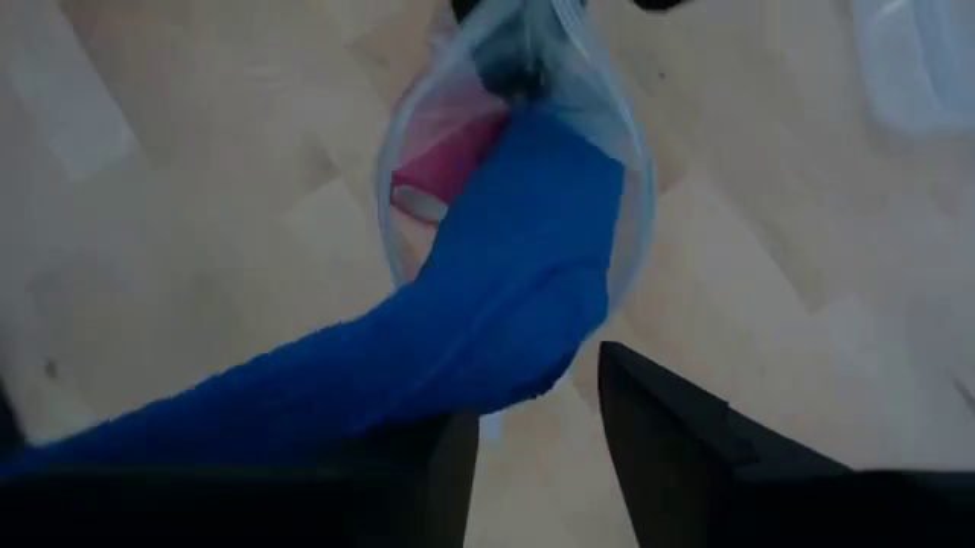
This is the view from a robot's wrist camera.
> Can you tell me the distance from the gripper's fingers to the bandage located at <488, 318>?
About 1.1 in from the bandage located at <488, 318>.
